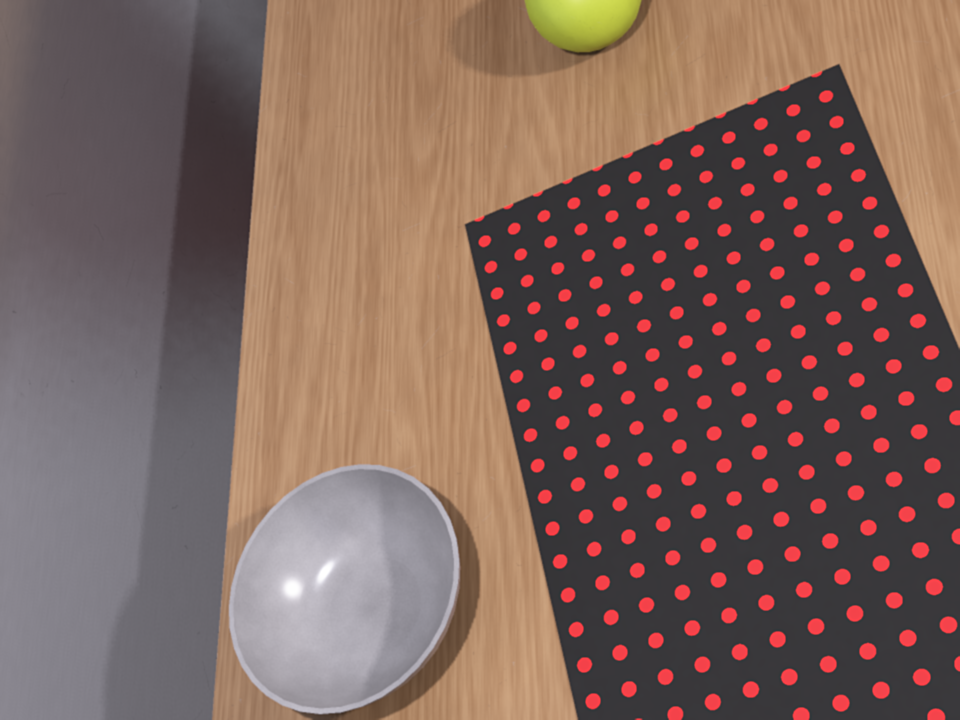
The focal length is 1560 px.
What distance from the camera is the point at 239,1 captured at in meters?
1.458

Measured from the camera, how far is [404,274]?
3.392 feet

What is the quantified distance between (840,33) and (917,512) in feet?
1.063

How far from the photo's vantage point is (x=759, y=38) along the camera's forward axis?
3.281 ft

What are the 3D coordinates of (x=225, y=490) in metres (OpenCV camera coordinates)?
(-0.206, 0.106, 1.264)

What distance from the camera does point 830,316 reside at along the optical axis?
0.892 m

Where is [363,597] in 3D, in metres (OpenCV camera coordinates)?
(-0.070, 0.142, 0.932)

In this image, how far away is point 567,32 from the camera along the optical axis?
1010 millimetres

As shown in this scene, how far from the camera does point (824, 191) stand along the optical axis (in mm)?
930

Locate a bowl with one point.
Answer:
[344, 589]

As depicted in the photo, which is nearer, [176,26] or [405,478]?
[405,478]

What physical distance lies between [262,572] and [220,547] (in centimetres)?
31.5

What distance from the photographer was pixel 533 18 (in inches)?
40.28

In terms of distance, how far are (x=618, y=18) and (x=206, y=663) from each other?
1.870ft

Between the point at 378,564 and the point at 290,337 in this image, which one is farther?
the point at 290,337

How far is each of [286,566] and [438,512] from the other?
0.367ft

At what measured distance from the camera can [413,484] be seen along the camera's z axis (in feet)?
2.963
